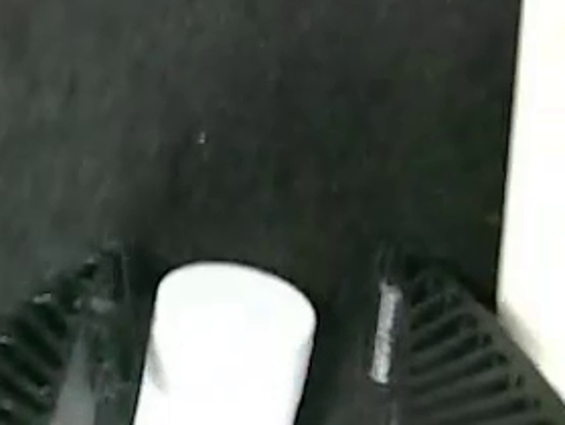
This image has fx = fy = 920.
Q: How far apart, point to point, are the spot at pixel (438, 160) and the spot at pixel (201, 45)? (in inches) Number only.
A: 1.3
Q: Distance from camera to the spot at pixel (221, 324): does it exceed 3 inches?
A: Yes
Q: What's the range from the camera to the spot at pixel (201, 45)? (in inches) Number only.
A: 4.3
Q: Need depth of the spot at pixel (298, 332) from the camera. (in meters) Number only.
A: 0.117
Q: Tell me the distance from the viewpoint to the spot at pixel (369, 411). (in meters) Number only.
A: 0.132
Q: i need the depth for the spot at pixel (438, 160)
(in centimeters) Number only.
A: 11.7
